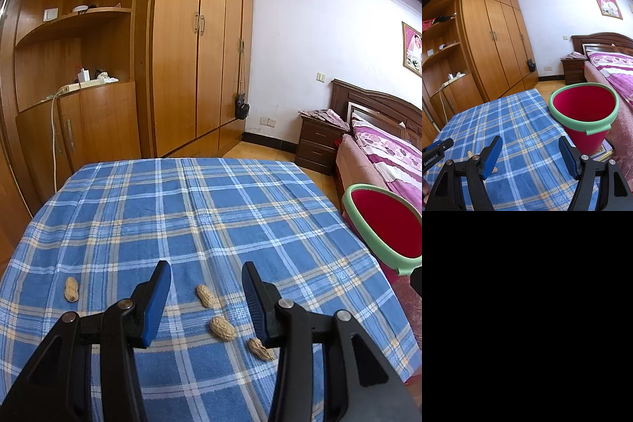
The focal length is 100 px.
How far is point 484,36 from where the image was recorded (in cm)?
86.7

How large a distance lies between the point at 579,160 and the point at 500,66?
1.287 metres

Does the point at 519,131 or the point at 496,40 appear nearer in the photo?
the point at 519,131

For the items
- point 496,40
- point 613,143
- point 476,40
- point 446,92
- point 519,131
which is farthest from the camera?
point 496,40

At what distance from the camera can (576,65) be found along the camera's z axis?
1563 millimetres

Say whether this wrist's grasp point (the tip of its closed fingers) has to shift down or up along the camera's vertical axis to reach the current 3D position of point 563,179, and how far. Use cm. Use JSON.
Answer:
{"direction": "down", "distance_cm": 8.8}

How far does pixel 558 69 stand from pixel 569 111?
1908mm

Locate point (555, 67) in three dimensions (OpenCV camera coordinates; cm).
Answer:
(61.5, -85.0, 208.4)

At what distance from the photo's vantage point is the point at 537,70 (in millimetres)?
2261

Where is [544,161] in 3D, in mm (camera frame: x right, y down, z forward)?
(34, 115, 181)

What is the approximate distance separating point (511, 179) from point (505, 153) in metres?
0.074

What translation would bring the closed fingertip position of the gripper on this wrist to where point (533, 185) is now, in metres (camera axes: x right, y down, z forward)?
(0.002, 0.102, 0.014)

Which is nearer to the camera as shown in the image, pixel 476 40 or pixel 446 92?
pixel 446 92

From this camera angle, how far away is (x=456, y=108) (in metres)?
0.803

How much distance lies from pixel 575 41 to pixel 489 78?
5.842 feet

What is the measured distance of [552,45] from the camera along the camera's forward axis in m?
1.826

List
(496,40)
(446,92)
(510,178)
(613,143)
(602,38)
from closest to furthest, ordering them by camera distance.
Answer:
(510,178)
(613,143)
(446,92)
(496,40)
(602,38)

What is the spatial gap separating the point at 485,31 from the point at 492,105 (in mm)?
989

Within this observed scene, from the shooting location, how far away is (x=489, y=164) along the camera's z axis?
71mm

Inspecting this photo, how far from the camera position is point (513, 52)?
139.3 centimetres

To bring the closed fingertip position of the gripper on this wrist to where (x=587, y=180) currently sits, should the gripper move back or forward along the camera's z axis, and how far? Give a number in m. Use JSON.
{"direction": "back", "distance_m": 0.085}

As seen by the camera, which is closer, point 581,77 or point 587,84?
point 587,84

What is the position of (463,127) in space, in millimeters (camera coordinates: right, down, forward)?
(-292, 96, 382)

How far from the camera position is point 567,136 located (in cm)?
22.3

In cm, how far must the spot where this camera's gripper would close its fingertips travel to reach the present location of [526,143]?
12.1

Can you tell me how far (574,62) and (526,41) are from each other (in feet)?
3.422

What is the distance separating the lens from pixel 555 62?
2.011 meters
